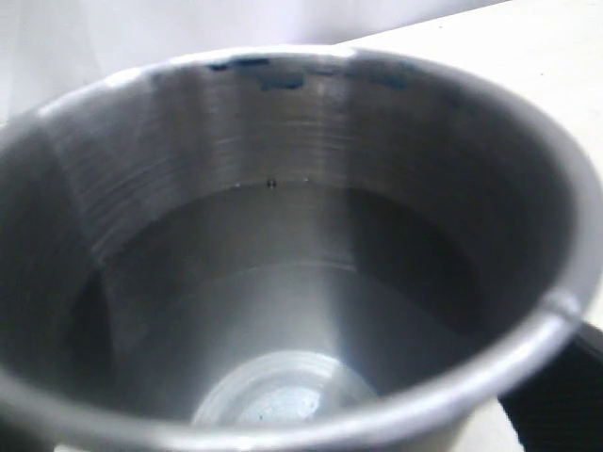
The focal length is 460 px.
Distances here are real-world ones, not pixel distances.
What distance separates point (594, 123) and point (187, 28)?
0.315m

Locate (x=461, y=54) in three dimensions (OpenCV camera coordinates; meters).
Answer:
(0.146, -0.137, 0.424)

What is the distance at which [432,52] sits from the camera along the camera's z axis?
17.03 inches

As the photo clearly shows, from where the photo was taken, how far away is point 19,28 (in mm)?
332

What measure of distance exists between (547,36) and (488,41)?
57 mm

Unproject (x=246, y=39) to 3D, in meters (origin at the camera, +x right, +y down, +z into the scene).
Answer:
(-0.049, -0.152, 0.425)

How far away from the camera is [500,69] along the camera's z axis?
391mm

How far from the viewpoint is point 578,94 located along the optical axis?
34.3 cm

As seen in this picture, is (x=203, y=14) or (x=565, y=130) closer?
(x=565, y=130)

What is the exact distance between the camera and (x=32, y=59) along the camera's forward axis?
0.346m

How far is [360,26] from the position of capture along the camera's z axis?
48.5 cm

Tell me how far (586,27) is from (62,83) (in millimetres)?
480

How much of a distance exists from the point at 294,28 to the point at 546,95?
229 mm

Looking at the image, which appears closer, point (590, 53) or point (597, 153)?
point (597, 153)

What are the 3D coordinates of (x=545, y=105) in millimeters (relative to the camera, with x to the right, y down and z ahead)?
(174, -70, 331)

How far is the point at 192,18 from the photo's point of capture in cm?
39.1

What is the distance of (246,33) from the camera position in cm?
42.2

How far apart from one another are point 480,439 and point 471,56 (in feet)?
1.154

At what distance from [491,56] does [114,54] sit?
1.053 feet

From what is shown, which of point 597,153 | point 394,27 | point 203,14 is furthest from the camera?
point 394,27

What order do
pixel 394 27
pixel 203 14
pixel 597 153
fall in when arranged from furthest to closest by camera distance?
1. pixel 394 27
2. pixel 203 14
3. pixel 597 153

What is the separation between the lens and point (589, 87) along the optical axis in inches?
13.85
